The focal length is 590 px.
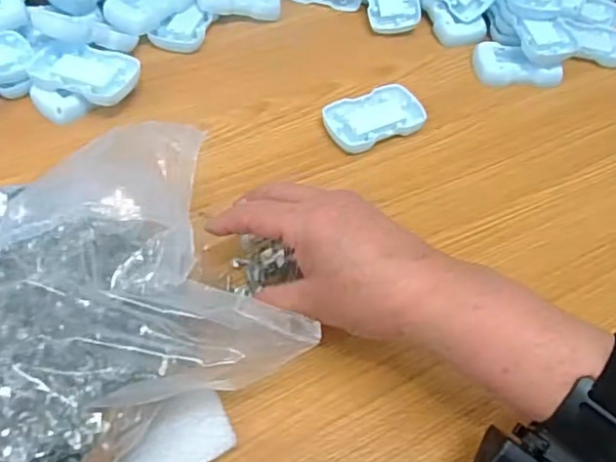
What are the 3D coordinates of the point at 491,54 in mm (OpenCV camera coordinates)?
(188, -180, 578)

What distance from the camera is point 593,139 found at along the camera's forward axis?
542 millimetres

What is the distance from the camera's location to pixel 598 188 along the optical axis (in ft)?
1.657

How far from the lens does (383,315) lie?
31.4 cm

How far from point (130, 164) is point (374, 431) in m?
0.219

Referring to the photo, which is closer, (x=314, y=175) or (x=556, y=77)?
(x=314, y=175)

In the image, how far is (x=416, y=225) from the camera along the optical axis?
47.2 cm

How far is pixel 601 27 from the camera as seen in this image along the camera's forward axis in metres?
0.621

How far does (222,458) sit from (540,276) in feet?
0.865

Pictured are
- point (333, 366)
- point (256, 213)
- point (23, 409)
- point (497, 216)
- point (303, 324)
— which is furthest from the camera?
point (497, 216)

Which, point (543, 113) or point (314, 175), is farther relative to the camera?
point (543, 113)

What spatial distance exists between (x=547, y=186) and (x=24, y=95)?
469 mm

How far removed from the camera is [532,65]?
56.9 cm

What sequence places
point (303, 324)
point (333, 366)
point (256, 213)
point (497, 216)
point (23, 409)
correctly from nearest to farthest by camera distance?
point (23, 409)
point (303, 324)
point (256, 213)
point (333, 366)
point (497, 216)

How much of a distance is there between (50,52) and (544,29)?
470 millimetres

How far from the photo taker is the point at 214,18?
1.948 ft

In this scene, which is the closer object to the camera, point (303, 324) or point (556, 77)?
point (303, 324)

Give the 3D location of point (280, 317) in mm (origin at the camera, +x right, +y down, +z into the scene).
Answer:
(-13, 43, 304)

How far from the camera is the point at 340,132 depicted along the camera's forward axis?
51.3 centimetres

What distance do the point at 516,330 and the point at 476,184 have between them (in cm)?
23.0

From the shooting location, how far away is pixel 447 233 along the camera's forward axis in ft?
1.538

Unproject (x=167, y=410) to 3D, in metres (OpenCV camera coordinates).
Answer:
(-0.082, 0.105, 0.365)

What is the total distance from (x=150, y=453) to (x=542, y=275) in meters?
0.300
